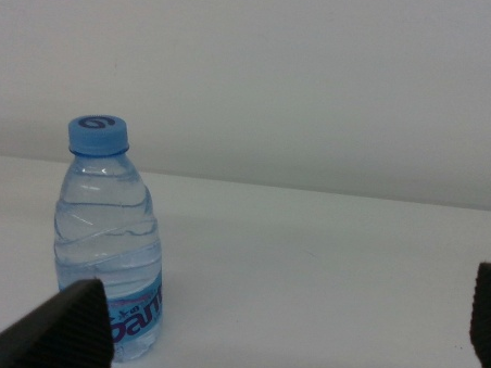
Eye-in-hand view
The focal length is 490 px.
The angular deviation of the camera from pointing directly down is 64°.
